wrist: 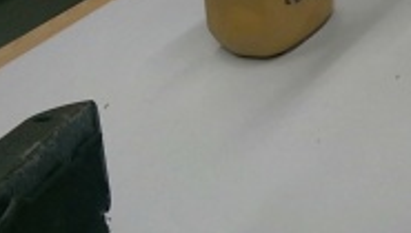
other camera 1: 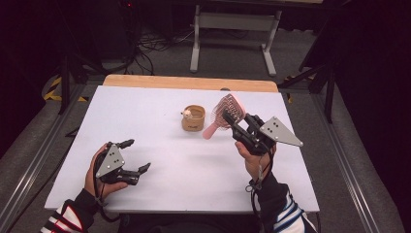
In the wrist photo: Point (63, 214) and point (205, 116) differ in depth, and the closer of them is point (63, 214).
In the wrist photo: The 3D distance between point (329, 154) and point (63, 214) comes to 15.3 cm.
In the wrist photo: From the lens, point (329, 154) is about 21.5 cm away.
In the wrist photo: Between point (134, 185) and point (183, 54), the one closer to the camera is point (134, 185).
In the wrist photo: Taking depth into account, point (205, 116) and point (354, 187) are 10.2 cm apart.
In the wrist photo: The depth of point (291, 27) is 28.4 cm.
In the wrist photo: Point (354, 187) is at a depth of 19.5 cm.
